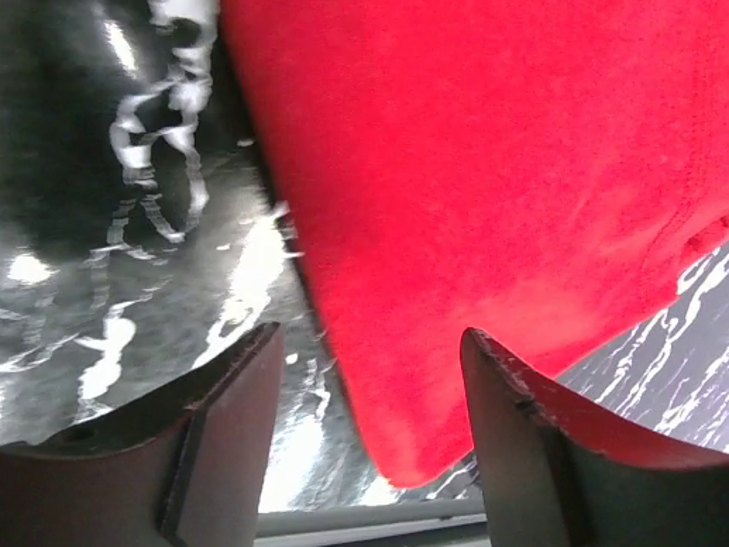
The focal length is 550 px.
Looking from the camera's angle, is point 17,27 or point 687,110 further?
point 687,110

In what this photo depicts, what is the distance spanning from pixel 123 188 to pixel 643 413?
1.441 feet

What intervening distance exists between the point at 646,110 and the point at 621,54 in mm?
31

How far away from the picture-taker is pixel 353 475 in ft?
0.875

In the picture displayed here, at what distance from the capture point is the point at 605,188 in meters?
0.220

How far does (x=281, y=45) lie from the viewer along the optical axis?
0.134 m

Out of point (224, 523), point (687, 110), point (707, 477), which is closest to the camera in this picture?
point (707, 477)

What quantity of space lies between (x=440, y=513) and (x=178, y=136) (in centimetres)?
28.9

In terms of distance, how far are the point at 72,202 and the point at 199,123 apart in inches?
1.46

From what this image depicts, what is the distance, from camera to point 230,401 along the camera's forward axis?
0.101 meters

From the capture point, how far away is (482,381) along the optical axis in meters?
0.124

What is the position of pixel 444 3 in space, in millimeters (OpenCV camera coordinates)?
(21, -72, 145)

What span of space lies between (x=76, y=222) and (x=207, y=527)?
0.089 meters

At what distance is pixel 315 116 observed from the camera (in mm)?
146

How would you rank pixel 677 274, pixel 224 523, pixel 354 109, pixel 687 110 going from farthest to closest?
pixel 677 274 > pixel 687 110 > pixel 354 109 > pixel 224 523

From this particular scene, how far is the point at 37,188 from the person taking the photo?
132mm

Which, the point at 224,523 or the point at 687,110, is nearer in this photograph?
the point at 224,523

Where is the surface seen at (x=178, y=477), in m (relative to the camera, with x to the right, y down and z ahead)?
(-0.026, 0.028, 0.077)

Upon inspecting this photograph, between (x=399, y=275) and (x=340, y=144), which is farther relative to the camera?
(x=399, y=275)

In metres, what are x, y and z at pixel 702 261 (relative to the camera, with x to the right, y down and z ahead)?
(0.220, -0.008, 0.348)

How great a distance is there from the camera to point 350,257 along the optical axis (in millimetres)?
174

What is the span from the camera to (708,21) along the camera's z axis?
0.651 ft

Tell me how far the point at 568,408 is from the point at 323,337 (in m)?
0.127
